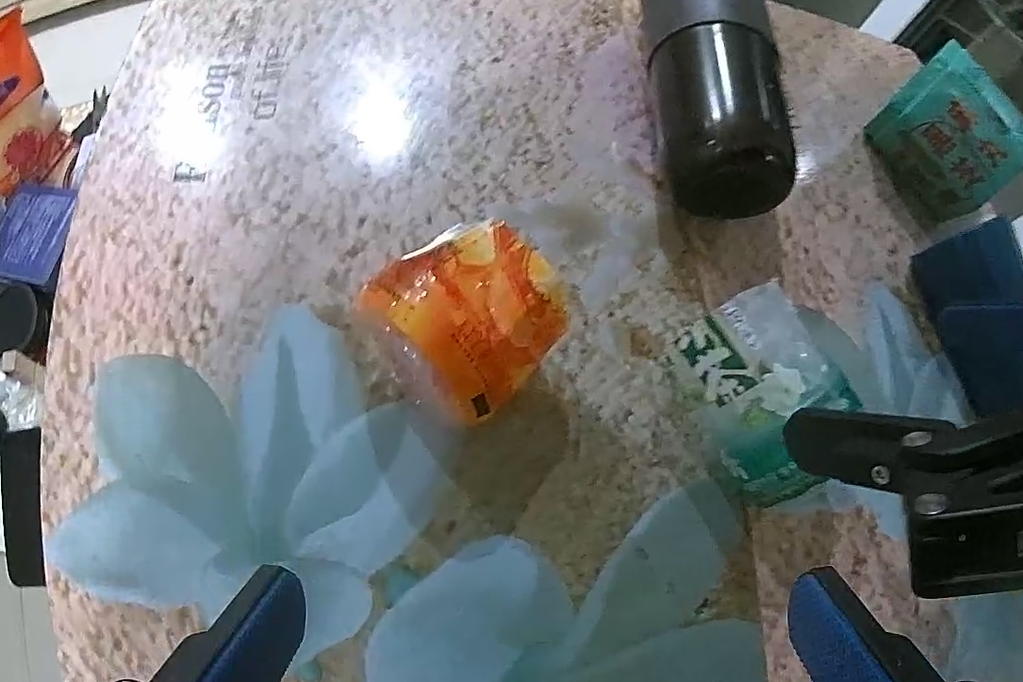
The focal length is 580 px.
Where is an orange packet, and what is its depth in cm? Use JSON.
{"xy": [470, 308], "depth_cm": 18.1}
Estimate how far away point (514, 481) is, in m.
0.236
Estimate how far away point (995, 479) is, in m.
0.089
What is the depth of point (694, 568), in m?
0.243
